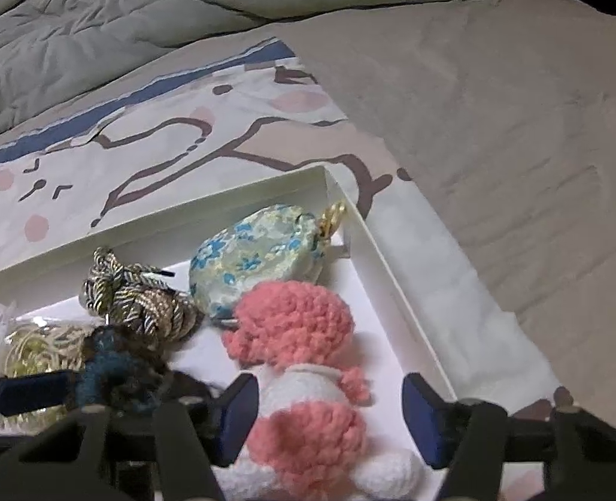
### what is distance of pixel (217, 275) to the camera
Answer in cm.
27.1

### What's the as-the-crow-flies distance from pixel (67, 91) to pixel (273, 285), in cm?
60.4

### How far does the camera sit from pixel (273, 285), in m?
0.227

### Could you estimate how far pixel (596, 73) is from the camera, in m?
0.505

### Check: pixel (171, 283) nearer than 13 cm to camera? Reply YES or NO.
NO.

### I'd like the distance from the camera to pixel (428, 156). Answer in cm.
41.5

